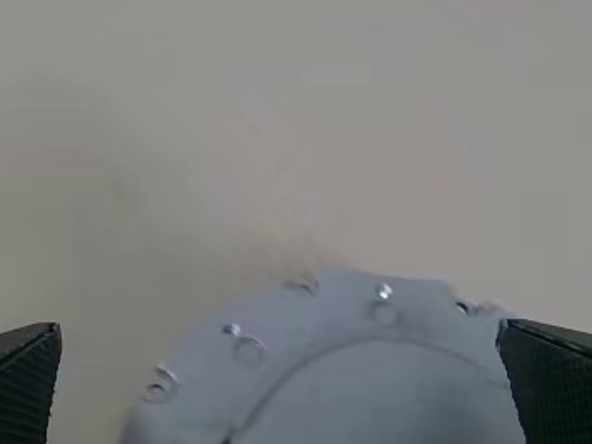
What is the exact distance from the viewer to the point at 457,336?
0.128 m

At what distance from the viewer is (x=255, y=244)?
18.4cm

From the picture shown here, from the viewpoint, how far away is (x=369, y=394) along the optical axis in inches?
4.65

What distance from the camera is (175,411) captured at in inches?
4.42

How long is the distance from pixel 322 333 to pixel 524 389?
0.136ft

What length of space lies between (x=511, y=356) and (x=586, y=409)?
1.6 cm

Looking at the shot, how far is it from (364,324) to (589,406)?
0.169 ft

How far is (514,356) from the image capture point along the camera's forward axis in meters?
0.097

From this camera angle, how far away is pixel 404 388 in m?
0.120

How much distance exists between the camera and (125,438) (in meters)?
0.107

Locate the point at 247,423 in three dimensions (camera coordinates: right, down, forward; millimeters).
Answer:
(-8, 35, 113)

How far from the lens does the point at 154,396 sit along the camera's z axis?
0.374ft

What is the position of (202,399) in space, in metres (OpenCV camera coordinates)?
(-0.016, 0.032, 0.114)

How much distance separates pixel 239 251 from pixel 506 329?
0.307 feet

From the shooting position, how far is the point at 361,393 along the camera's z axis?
0.387ft

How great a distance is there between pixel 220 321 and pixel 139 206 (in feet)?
0.233

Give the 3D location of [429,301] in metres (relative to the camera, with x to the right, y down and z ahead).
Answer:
(0.026, 0.016, 0.133)

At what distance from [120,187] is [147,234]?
0.019 m
